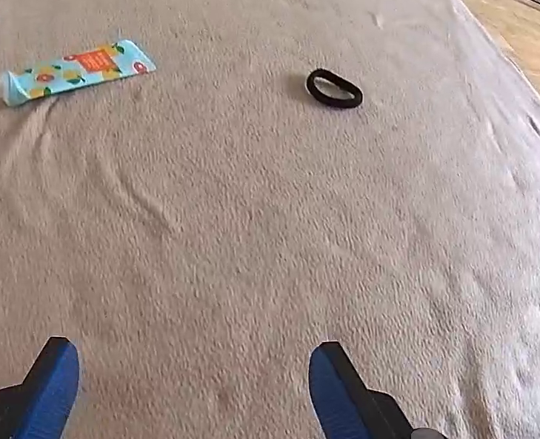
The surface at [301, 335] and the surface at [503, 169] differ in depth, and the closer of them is the surface at [301, 335].
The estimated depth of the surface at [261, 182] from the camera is ten inches.
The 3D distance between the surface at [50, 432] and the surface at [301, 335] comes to six inches.
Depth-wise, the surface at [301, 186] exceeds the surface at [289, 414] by three inches.
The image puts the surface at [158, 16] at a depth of twelve inches.
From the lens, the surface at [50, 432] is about three inches away.
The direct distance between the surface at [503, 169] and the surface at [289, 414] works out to eleven inches.
